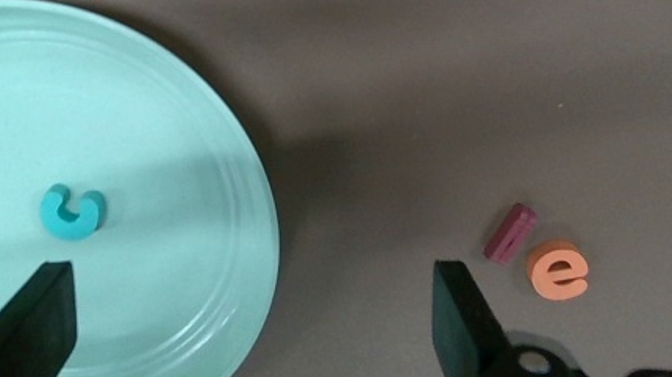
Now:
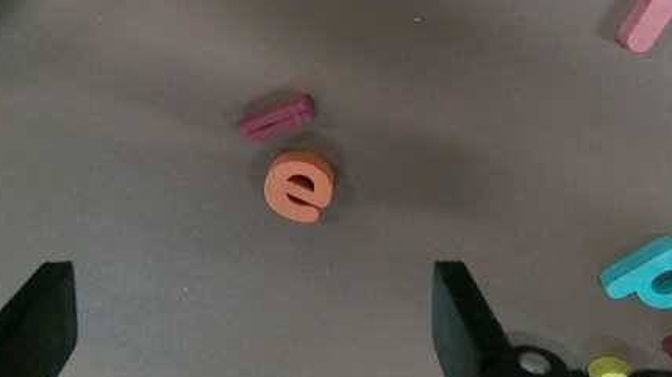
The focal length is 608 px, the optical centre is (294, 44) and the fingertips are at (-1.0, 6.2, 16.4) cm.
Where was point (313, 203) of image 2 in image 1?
[577, 276]
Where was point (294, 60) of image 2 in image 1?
[495, 186]
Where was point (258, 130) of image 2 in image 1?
[505, 251]
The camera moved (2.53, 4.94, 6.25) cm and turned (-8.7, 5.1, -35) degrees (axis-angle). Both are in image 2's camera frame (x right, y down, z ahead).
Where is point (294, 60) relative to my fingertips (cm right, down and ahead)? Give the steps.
In image 1: (495, 186)
Lens distortion: small
Corrected for the turn = (495, 186) rotated by (8.7, -5.1, 35) degrees = (350, 163)
Parallax in y = 163 - 60 = 103 px
Pixels from centre = 163 - 44 = 119 px
Depth = (focal length × move down - pixels from centre × move ahead) / parallax = (608 × 4.94 - 119 × 6.25) / 103 = (3003.52 - 743.75) / 103 = 2259.77 / 103 = 21.9 cm
Right of the camera = (x - centre x) × depth / focal length = (294 - 294) × 21.9 / 608 = 0.0 cm
Down from the camera = (y - centre y) × depth / focal length = (60 - 44) × 21.9 / 608 = 0.6 cm
From the fingertips = (right, down, depth) - fingertips = (0.0, 0.6, 21.9) - (-1.0, 6.2, 16.4) = (1.0, -5.6, 5.5) cm
Would the fingertips close on that exact spot? no
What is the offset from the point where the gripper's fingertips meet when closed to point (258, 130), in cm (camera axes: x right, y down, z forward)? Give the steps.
In image 1: (505, 251)
Lens distortion: small
Corrected for the turn = (505, 251) rotated by (8.7, -5.1, 35) degrees = (321, 216)
Parallax in y = 216 - 130 = 86 px
Pixels from centre = 216 - 44 = 172 px
Depth = (focal length × move down - pixels from centre × move ahead) / parallax = (608 × 4.94 - 172 × 6.25) / 86 = (3003.52 - 1075) / 86 = 1928.52 / 86 = 22.4 cm
Right of the camera = (x - centre x) × depth / focal length = (258 - 294) × 22.4 / 608 = -1.3 cm
Down from the camera = (y - centre y) × depth / focal length = (130 - 44) × 22.4 / 608 = 3.2 cm
From the fingertips = (right, down, depth) - fingertips = (-1.3, 3.2, 22.4) - (-1.0, 6.2, 16.4) = (-0.3, -3.0, 6.0) cm
Would the fingertips close on that exact spot? no
